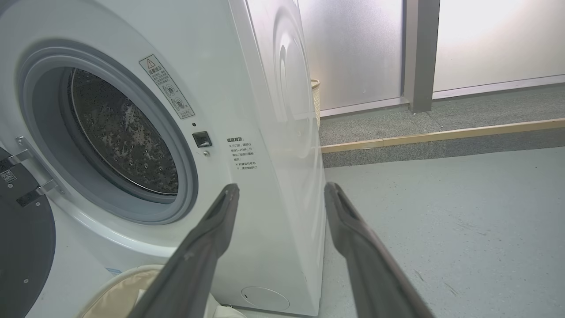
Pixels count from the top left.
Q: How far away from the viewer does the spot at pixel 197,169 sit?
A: Maybe 34.3 centimeters.
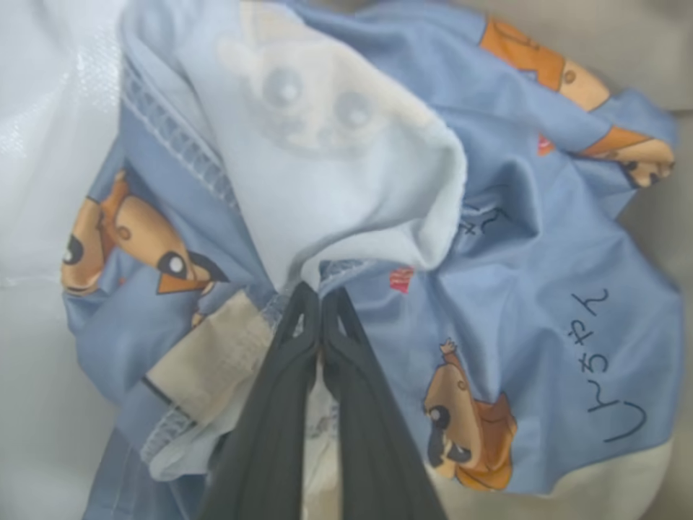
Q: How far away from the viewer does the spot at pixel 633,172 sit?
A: Maybe 11.1 centimeters.
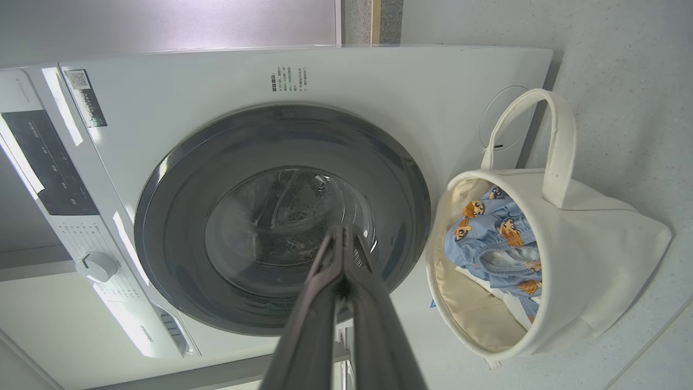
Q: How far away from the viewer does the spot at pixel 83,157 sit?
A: Maybe 36.3 centimeters.
